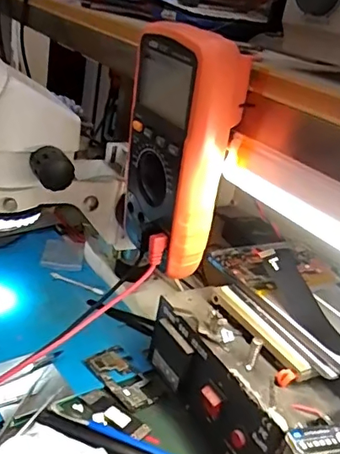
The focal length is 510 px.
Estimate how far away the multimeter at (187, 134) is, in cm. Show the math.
Endpoints: (212, 31), (170, 277)
True span ≈ 18.9 cm
Span in the image = √((212 - 170)² + (277 - 31)²) = 250 px
Distance from the camera = focal length · true span / span in the image = 510 · 18.9 / 250 = 38.6 cm
